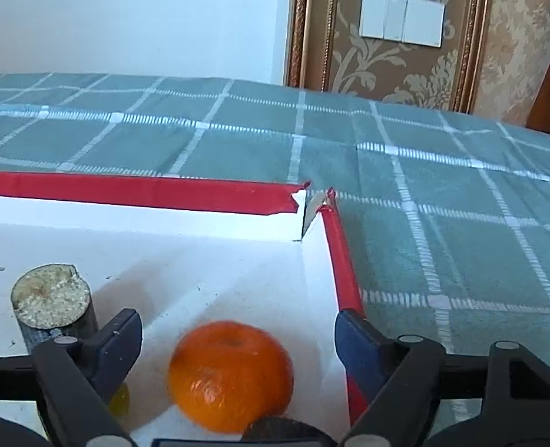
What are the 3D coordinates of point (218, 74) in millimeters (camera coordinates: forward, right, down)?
(810, -106, -287)

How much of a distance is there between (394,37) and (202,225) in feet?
2.170

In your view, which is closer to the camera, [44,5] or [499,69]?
[44,5]

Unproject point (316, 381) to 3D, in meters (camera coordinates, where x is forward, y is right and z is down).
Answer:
(0.177, 0.018, 0.066)

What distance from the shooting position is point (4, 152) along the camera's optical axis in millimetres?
335

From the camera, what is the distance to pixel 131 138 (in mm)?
378

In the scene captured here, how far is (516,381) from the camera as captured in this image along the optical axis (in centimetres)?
8.1

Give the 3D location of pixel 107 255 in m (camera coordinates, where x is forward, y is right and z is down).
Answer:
(0.228, -0.091, 0.018)

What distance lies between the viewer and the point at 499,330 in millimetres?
213

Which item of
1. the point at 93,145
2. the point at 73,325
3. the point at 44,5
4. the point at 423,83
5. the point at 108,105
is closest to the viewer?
the point at 73,325

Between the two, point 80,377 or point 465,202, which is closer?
point 80,377

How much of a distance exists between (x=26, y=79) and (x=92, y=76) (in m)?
0.101

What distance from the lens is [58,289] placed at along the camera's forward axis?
0.536ft

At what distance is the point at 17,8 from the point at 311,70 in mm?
572

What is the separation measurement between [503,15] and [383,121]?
61.9 cm

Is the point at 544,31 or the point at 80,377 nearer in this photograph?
the point at 80,377

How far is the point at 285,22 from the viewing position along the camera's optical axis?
0.714 meters

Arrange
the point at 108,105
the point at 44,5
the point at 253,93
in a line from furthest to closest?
1. the point at 44,5
2. the point at 253,93
3. the point at 108,105

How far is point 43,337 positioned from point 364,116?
0.419 m

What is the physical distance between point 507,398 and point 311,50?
745 mm

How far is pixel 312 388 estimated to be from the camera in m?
0.174

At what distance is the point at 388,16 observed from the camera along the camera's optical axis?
72.5 cm

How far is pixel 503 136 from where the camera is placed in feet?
1.600
